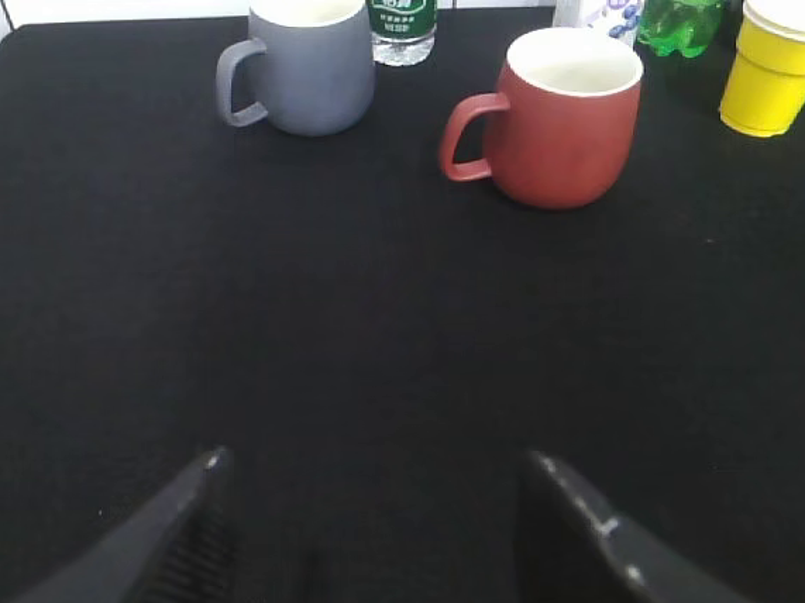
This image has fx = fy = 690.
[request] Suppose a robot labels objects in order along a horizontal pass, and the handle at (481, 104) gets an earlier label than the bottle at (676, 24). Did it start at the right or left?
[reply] left
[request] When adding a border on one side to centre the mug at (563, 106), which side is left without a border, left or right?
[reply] left
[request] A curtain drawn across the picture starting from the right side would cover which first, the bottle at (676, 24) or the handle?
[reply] the bottle
